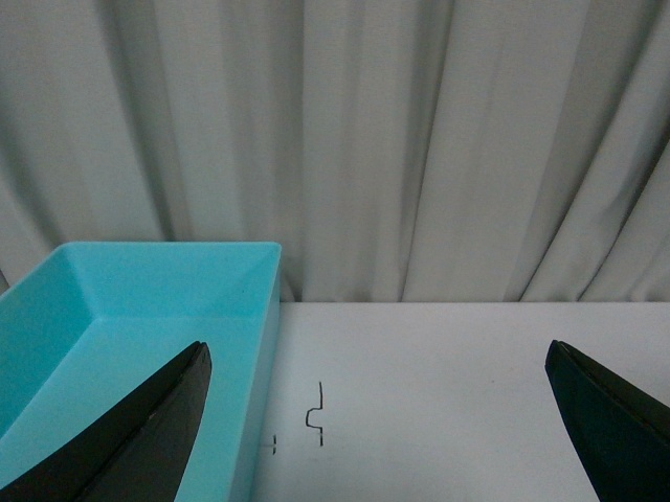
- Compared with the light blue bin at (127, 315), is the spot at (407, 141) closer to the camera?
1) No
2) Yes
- 2
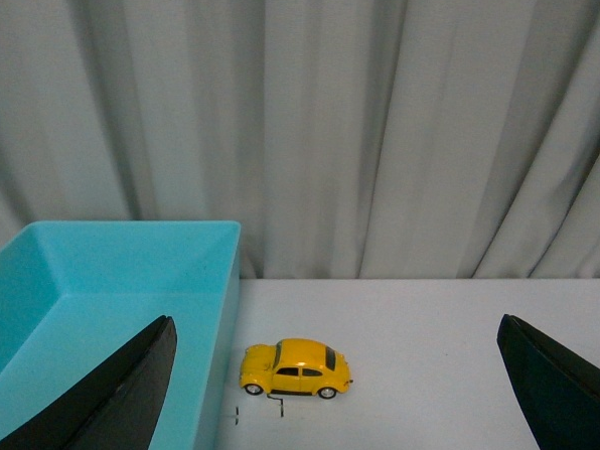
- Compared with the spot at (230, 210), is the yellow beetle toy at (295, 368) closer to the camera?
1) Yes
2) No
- 1
